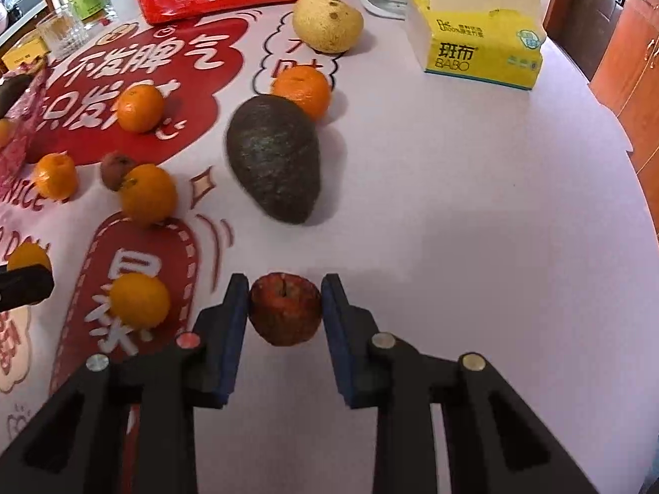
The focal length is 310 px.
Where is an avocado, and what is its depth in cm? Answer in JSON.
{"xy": [274, 159], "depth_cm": 15.7}
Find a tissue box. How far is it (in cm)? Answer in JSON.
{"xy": [481, 51], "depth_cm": 21.4}
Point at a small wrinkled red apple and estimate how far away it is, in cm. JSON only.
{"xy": [286, 315], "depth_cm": 11.0}
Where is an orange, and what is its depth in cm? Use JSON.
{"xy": [302, 92], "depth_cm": 19.9}
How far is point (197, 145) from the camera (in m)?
0.23
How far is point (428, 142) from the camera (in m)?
0.21
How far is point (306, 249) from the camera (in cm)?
17.5
